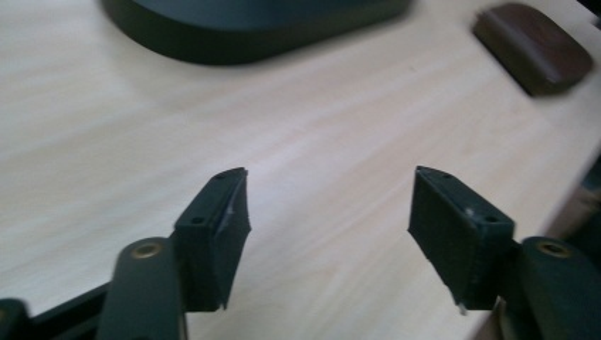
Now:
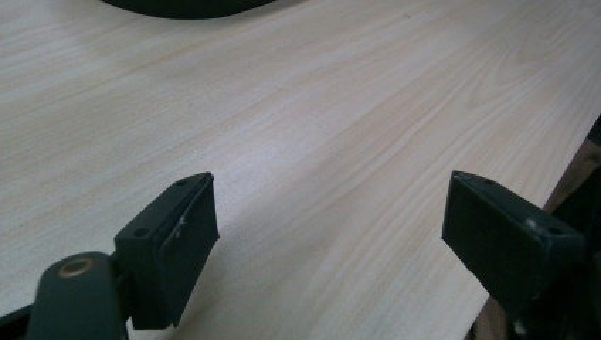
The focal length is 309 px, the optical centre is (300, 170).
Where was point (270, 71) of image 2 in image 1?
[288, 115]
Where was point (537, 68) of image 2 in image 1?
[529, 120]
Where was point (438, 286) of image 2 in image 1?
[429, 317]
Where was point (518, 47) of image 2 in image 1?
[511, 100]
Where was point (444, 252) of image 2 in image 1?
[435, 288]
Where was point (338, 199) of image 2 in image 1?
[342, 231]
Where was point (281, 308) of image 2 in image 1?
[288, 326]
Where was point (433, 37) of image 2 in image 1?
[433, 89]
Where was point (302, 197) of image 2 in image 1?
[311, 228]
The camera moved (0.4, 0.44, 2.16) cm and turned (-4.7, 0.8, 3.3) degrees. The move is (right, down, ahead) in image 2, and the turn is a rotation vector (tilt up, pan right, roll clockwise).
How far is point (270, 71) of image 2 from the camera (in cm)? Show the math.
Match in image 1: (288, 115)
Lens distortion: small
Corrected for the turn = (288, 115) rotated by (4.7, -0.8, -3.3) degrees = (279, 89)
Parallax in y = 89 − 71 = 18 px
Pixels from centre = 89 − 170 = -81 px
Depth = (focal length × move down − pixels from centre × move ahead) ÷ parallax = (309 × 0.44 − (-81) × 2.16) ÷ 18 = (135.96 − (-174.96)) ÷ 18 = 310.92 ÷ 18 = 17.3 cm
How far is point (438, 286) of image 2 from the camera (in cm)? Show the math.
Match in image 1: (429, 317)
Lens distortion: small
Corrected for the turn = (429, 317) rotated by (4.7, -0.8, -3.3) degrees = (427, 279)
Parallax in x = 427 − 438 = -11 px
Pixels from centre = 427 − 300 = 127 px
Depth = (focal length × move right − pixels from centre × move ahead) ÷ parallax = (309 × 0.4 − 127 × 2.16) ÷ (-11) = (123.6 − 274.32) ÷ (-11) = -150.72 ÷ (-11) = 13.7 cm
